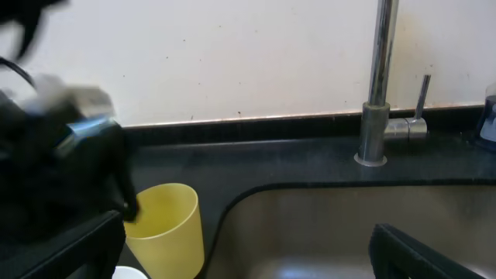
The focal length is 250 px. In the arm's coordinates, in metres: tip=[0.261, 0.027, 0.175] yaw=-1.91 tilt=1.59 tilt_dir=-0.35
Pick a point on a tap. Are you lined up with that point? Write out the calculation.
Tap: pixel (380, 85)
Going straight down, the gripper lands: below the image
Offset right in the image ≈ 0.177 m
Offset up in the image ≈ 0.277 m
Image right, in the arm's axes = (cos(yaw), sin(yaw)) = (cos(-1.91), sin(-1.91)) = (-0.333, -0.943)
Image up, in the arm's axes = (-sin(yaw), cos(yaw)) = (0.943, -0.333)
Move = offset right × image right + offset up × image up = 0.177 × (-0.333, -0.943) + 0.277 × (0.943, -0.333) = (0.202, -0.259) m
Target = tip + move = (0.261, 0.027) + (0.202, -0.259) = (0.463, -0.232) m
Distance to move = √(0.202² + (-0.259)²) = 0.328 m
Lined up (within 0.02 m)? 0.328 ≥ 0.02, so no
